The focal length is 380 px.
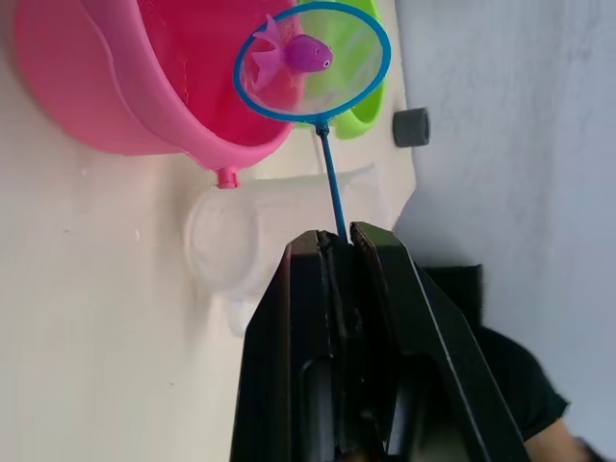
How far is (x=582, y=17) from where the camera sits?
1.805ft

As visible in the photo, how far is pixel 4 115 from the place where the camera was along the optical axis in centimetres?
14.6

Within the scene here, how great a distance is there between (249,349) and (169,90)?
0.098 m

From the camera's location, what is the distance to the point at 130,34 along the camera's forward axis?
0.111m

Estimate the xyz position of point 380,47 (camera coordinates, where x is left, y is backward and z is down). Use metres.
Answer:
(-0.032, -0.166, -0.080)

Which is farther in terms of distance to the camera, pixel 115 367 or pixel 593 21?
pixel 593 21

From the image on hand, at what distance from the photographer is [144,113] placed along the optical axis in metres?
0.130

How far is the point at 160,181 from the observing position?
0.216 m

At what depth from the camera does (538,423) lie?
29.73 inches

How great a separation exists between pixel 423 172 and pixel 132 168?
0.673m

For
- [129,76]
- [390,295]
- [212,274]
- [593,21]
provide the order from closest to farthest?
[390,295], [129,76], [212,274], [593,21]

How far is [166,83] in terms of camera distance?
0.123 meters

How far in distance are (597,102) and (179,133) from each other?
70.5 centimetres

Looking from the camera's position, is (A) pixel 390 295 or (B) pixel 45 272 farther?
(B) pixel 45 272

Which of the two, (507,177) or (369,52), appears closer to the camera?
(369,52)

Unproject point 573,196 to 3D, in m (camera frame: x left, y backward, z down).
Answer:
(-0.488, -0.681, -0.056)

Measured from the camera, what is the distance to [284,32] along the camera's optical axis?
0.172 m

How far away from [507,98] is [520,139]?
0.254 ft

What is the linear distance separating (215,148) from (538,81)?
2.159 feet

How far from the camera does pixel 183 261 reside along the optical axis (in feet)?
0.755

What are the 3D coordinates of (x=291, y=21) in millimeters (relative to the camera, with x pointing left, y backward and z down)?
(8, -171, -95)

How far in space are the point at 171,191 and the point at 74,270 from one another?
0.231ft

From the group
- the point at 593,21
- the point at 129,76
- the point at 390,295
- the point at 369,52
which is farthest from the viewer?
the point at 593,21
